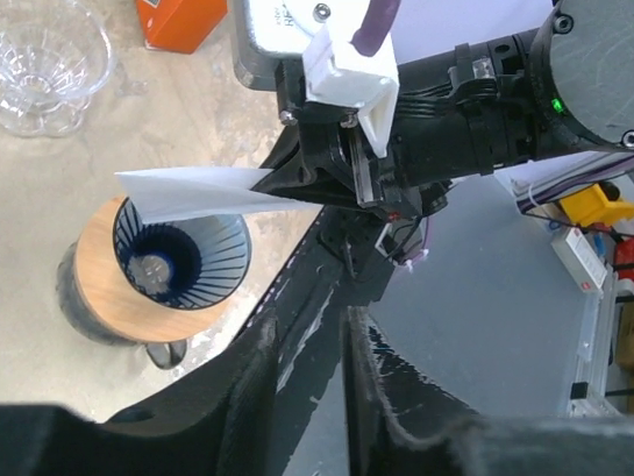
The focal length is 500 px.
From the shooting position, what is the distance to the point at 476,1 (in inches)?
27.71

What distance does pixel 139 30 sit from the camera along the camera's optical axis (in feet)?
1.844

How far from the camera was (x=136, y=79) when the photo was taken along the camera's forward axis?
542mm

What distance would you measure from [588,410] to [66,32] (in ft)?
2.807

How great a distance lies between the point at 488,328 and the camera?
2.336 ft

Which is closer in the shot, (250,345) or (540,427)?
(540,427)

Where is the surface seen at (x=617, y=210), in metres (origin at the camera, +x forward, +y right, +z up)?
(0.877, 0.548, 0.051)

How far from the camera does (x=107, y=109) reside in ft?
1.681

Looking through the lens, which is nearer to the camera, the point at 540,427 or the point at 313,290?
the point at 540,427

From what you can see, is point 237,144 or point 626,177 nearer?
point 237,144

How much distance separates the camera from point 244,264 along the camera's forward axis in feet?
1.189

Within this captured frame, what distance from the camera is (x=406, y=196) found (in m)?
0.216

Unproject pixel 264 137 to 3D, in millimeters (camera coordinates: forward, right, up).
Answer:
(611, -63, 122)

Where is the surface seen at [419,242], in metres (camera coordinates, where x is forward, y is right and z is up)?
(0.682, 0.141, -0.006)

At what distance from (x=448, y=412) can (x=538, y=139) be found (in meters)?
0.150

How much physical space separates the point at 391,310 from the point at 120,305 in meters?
0.358

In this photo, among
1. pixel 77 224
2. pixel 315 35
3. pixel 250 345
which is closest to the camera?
pixel 250 345

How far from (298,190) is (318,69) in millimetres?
127

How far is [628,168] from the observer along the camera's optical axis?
2.417 feet

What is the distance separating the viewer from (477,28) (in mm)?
729

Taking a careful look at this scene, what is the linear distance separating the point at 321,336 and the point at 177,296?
8.94 inches

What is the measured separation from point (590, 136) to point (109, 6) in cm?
56.2

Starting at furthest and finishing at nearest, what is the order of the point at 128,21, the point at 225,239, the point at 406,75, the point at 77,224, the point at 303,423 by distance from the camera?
1. the point at 128,21
2. the point at 303,423
3. the point at 77,224
4. the point at 225,239
5. the point at 406,75
